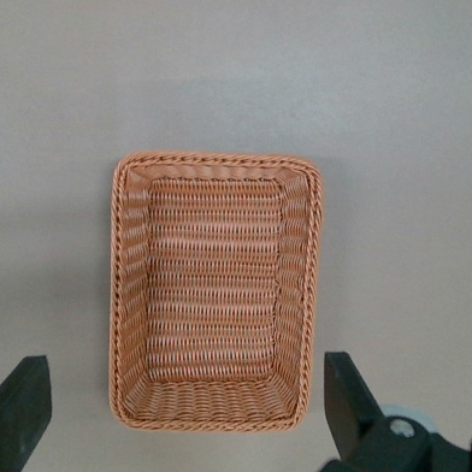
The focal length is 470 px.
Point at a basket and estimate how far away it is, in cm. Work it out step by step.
Location: (217, 231)
Endpoints: (213, 431), (217, 154)
Size in the image = √((217 - 213)² + (431 - 154)²) = 277 px
Real size ≈ 33.1 cm
Distance = focal length · real size / size in the image = 470 · 33.1 / 277 = 56.2 cm
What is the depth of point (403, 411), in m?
0.628
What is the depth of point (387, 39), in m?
0.584
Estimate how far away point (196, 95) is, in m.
0.589
